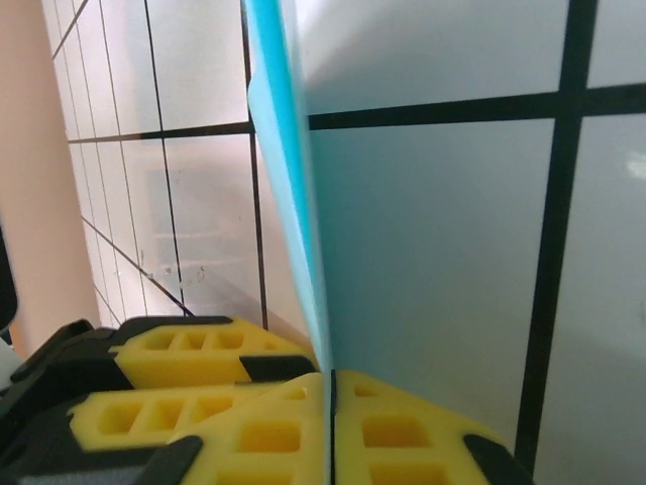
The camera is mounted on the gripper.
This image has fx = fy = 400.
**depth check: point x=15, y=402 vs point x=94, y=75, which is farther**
Point x=94, y=75 lies farther out.

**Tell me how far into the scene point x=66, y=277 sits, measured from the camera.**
I'd estimate 58.0 cm.

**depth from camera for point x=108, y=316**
Close to 52.7 cm.

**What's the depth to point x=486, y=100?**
Approximately 7.0 cm.

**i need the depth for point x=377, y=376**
Somewhere near 10.8 cm.

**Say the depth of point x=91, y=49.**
Approximately 31.2 cm.

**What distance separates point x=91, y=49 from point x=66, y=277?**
roughly 38.7 cm

